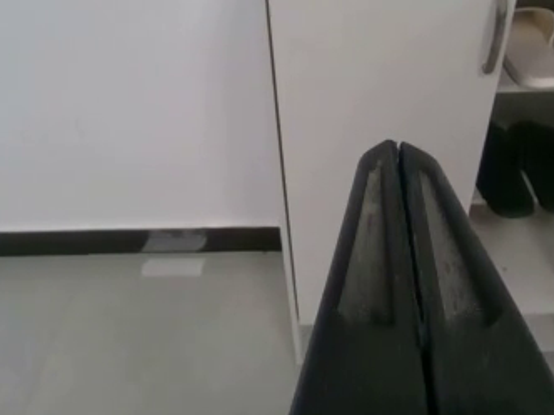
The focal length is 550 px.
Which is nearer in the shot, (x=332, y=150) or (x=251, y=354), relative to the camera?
(x=332, y=150)

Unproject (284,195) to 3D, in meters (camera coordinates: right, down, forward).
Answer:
(0.012, -0.016, 0.733)

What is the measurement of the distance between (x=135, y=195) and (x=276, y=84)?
1.897ft

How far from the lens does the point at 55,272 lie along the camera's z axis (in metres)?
1.190

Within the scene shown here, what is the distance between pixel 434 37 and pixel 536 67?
0.172m

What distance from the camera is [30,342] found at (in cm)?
108.9

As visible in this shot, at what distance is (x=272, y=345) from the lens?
1.049 meters

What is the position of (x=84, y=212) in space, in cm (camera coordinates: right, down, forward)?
(-37.7, 0.8, 114.3)

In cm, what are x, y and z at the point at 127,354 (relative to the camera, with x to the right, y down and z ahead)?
(-26.9, 26.9, 105.9)

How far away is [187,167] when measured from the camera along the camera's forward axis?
1.056 meters

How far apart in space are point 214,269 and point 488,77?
735mm

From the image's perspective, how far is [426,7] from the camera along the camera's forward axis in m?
0.547

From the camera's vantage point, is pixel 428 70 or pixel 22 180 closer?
pixel 428 70

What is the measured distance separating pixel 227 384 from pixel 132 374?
0.173 m

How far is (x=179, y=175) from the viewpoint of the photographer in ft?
3.521

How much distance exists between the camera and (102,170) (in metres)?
1.065

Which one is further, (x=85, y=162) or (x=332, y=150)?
(x=85, y=162)

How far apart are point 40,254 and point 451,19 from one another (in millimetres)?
990

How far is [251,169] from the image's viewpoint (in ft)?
3.472

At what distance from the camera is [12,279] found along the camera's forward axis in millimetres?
1183

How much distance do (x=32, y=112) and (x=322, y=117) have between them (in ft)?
1.862
